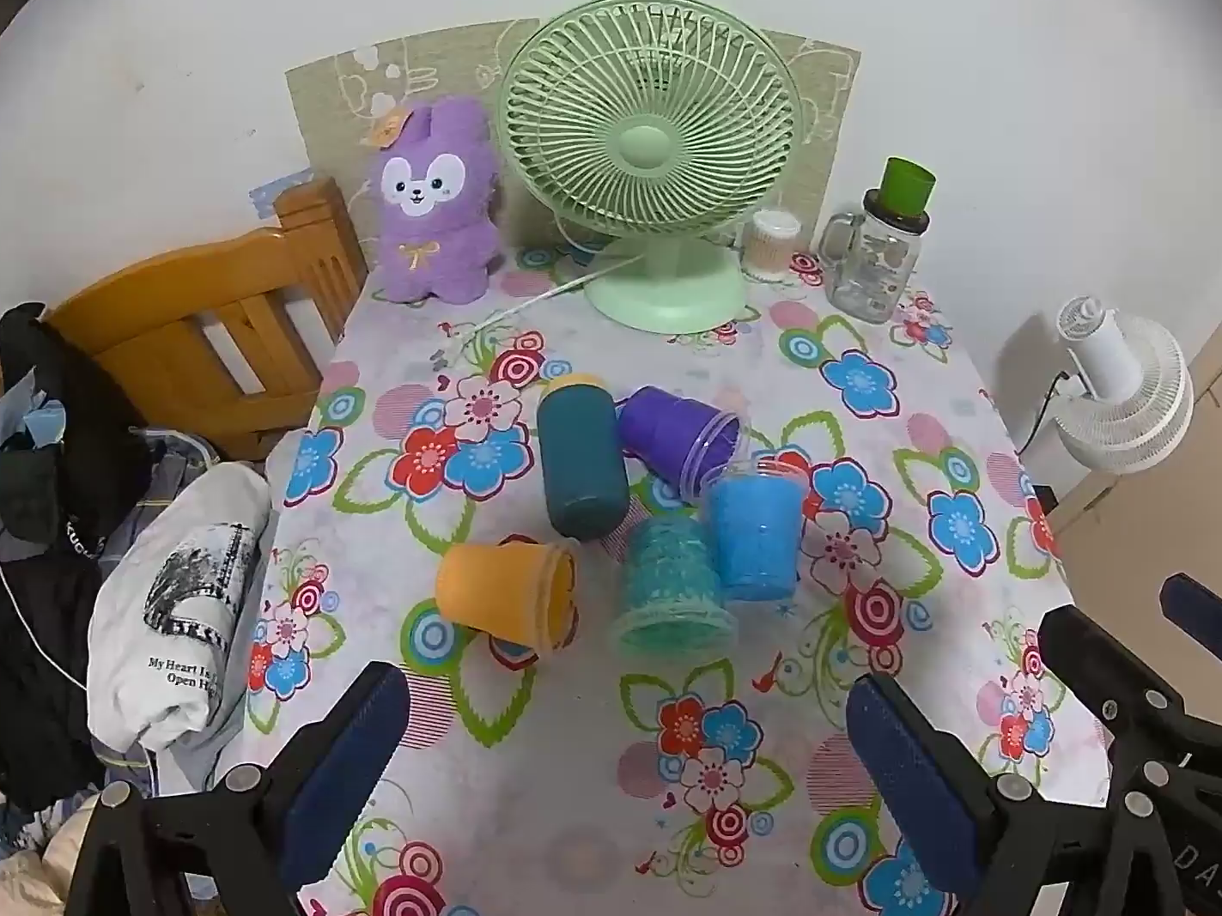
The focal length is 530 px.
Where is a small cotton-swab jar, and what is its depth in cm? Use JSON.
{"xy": [774, 232], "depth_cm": 49.7}
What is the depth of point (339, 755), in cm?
7.9
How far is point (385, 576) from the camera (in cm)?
36.8
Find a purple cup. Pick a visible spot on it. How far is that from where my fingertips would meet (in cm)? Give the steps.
Where the fingertips would meet: at (623, 653), depth ≈ 13.1 cm
Purple cup: at (683, 438), depth ≈ 35.4 cm
Forward = object depth − fingertip depth = 35.4 − 13.1 = 22.3 cm
Right of the fingertips ≈ 4.1 cm
Down from the fingertips ≈ -8.7 cm
Distance = √(forward² + right² + down²) = √(22.3² + 4.1² + (-8.7)²) = 24.3 cm
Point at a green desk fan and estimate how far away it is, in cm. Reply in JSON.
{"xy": [650, 116], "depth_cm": 27.2}
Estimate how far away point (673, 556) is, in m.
0.319
